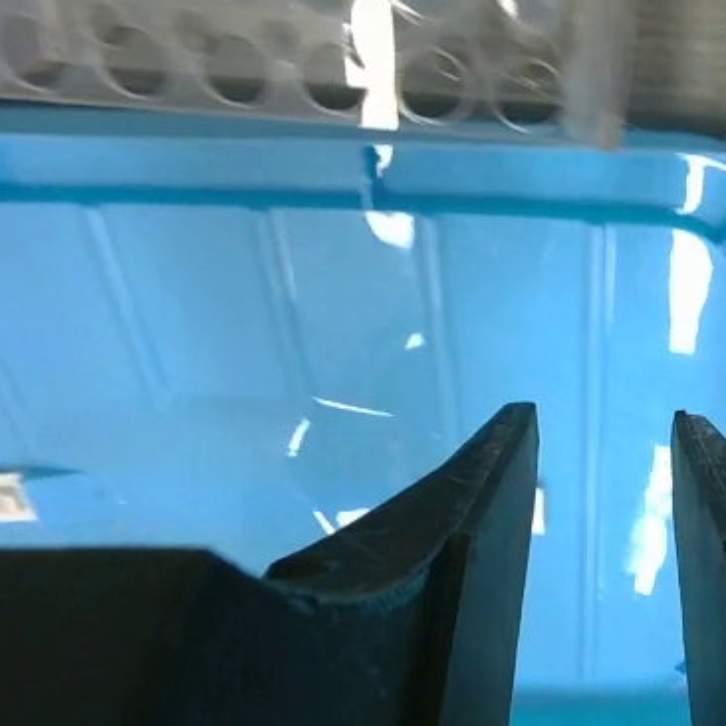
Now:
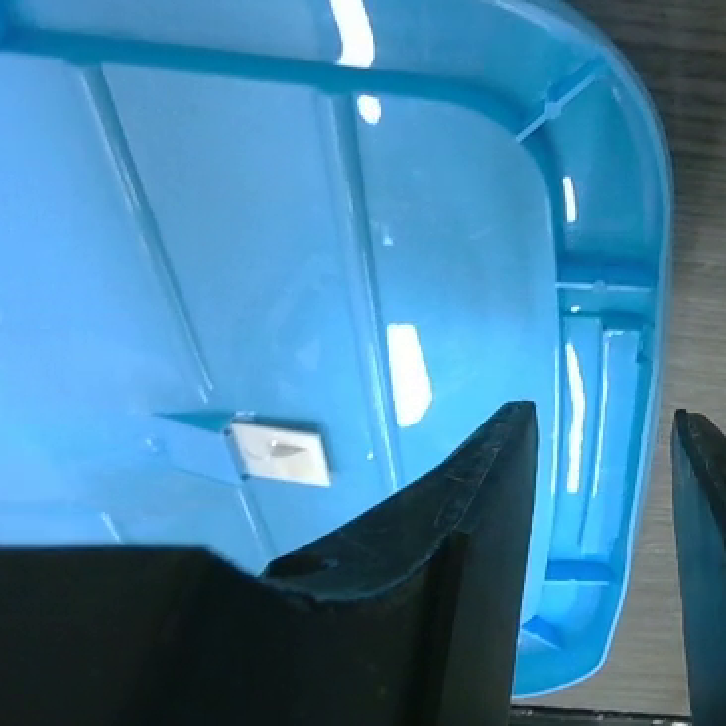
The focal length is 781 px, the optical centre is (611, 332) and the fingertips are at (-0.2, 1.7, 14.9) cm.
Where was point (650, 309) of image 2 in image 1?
out of view
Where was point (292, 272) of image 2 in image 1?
[539, 356]
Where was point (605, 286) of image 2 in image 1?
out of view
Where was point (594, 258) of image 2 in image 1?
out of view
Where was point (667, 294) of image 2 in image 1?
out of view
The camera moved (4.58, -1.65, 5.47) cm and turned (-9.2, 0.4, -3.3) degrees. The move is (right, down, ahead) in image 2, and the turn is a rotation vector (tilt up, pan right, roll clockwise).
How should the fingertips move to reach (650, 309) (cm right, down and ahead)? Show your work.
Same point in image 1: out of view, so can't triangulate
Depth by eye ≈ 16.3 cm
Right of the camera = (x − centre x) × depth / focal length = (650 − 611) × 16.3 / 781 = 0.8 cm
Down from the camera = (y − centre y) × depth / focal length = (309 − 332) × 16.3 / 781 = -0.5 cm
Offset = (right, down, depth) − fingertips = (0.8, -0.5, 16.3) − (-0.2, 1.7, 14.9) = (1.0, -2.2, 1.4) cm
Would the fingertips close on that exact spot? no
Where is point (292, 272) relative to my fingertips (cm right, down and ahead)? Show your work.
Same point in image 1: (539, 356)
Lens distortion: small
Without the rotation = (539, 356) rotated by (9.2, -0.4, 3.3) degrees = (535, 226)
Disparity in x = 535 − 292 = 243 px
Pixels from centre = 535 − 611 = -76 px
Depth = (focal length × move right − pixels from centre × move ahead) / disparity = (781 × 4.58 − (-76) × 5.47) / 243 = (3576.98 − (-415.72)) / 243 = 3992.7 / 243 = 16.4 cm
Right of the camera = (x − centre x) × depth / focal length = (292 − 611) × 16.4 / 781 = -6.7 cm
Down from the camera = (y − centre y) × depth / focal length = (272 − 332) × 16.4 / 781 = -1.3 cm
Offset = (right, down, depth) − fingertips = (-6.7, -1.3, 16.4) − (-0.2, 1.7, 14.9) = (-6.5, -3.0, 1.5) cm
Would the fingertips close on that exact spot? no
